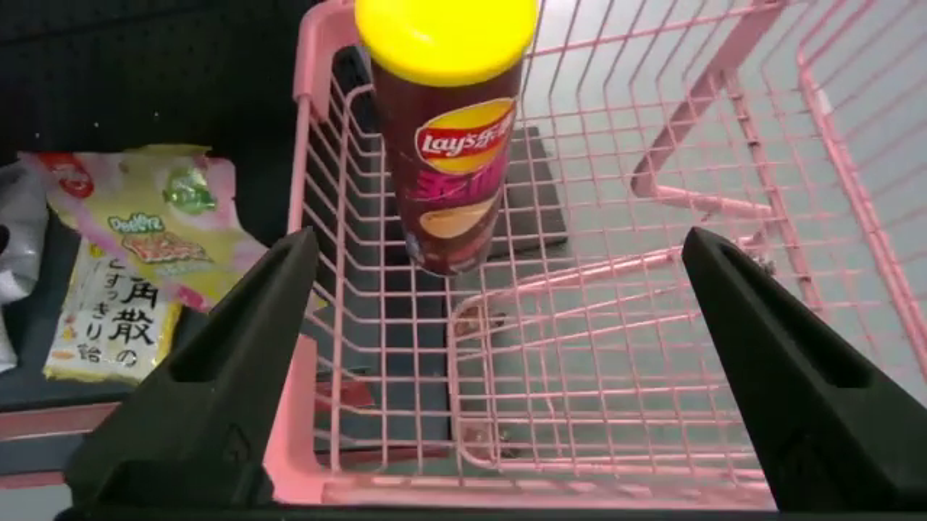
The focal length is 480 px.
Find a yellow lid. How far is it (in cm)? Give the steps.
Location: (445, 42)
Edges: (365, 43), (527, 43)
Apparent span = 527 - 365 = 162 px
True span ≈ 6.2 cm
Distance from the camera = focal length × true span / apparent span = 480 × 6.2 / 162 = 18.4 cm
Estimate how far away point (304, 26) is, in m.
0.315
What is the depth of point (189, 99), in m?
0.500
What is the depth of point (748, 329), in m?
0.093
